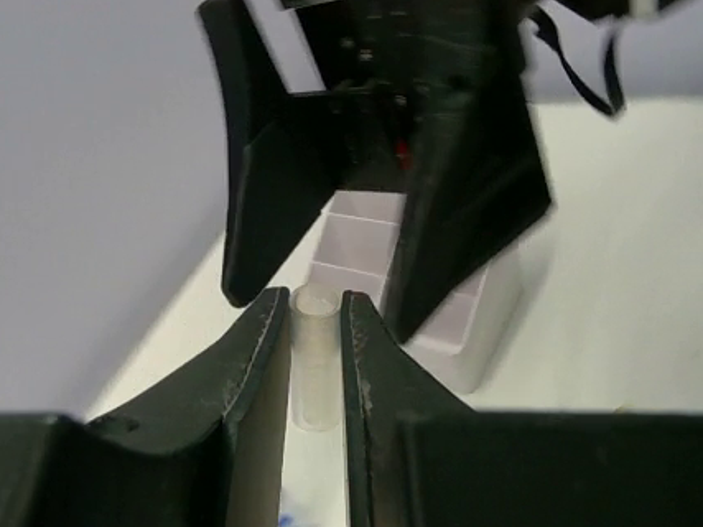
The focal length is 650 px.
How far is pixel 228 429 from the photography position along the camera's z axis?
0.07 metres

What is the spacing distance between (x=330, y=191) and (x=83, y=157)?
545mm

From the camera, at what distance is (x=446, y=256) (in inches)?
8.05

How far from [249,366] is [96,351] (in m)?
0.76

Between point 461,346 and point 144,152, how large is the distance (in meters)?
0.48

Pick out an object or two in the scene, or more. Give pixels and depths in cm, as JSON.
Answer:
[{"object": "highlighter", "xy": [313, 363], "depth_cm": 14.9}, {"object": "tray", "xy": [486, 317], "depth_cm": 59.6}]

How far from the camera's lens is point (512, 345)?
62.9 cm

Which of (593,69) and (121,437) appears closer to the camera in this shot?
(121,437)

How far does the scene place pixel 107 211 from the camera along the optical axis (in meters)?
0.77

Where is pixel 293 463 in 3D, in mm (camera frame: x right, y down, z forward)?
(-55, 189, 618)

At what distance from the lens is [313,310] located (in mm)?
141

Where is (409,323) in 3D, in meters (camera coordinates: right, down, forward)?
(0.017, 0.018, 0.196)

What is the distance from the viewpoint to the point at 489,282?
0.58 meters

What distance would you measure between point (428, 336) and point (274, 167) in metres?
0.41

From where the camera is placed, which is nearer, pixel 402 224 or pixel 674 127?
pixel 402 224

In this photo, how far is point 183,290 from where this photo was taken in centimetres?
83.8

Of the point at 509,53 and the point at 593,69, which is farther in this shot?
the point at 593,69

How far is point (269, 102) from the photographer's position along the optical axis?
24.9 cm
